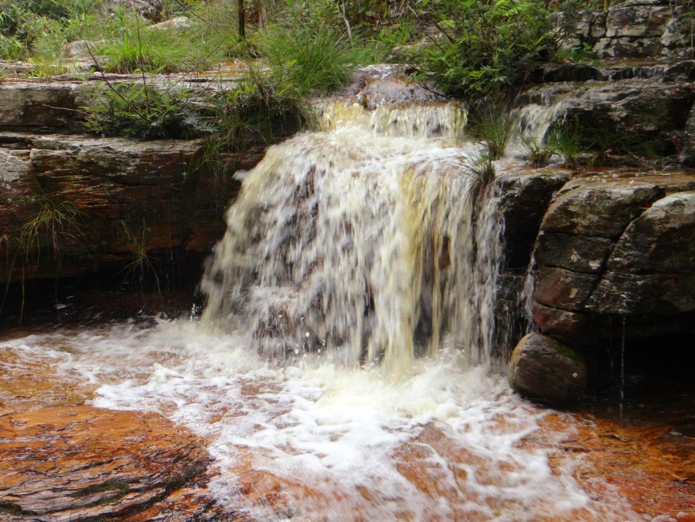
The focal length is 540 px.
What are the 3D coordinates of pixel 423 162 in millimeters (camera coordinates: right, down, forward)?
(657, -847, 4664)

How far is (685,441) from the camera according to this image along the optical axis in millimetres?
2975

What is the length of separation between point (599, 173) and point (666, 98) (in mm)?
929

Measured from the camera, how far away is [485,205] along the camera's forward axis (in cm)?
409

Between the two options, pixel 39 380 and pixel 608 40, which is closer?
pixel 39 380

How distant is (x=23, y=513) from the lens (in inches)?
88.0

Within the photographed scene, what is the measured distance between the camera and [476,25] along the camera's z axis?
18.7 feet

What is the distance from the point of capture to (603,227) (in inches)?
129

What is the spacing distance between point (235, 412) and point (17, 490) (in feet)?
4.30

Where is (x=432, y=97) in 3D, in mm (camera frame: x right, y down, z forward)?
(924, -1769, 5848)

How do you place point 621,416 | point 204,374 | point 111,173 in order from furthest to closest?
point 111,173, point 204,374, point 621,416

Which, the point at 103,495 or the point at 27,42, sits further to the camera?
the point at 27,42

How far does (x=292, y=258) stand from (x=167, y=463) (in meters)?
2.50

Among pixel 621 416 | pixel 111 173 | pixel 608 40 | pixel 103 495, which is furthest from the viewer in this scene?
pixel 608 40

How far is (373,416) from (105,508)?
1.63 m

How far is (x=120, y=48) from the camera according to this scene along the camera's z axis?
6.50m

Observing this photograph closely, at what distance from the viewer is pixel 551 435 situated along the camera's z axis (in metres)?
3.14

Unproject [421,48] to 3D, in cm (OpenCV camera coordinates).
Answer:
(86, -244, 621)

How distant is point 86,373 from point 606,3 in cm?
692

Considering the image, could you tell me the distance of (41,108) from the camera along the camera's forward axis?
16.9 feet

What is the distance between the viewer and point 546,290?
3500mm

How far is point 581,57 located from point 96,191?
5025mm

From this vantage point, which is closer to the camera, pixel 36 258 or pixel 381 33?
pixel 36 258
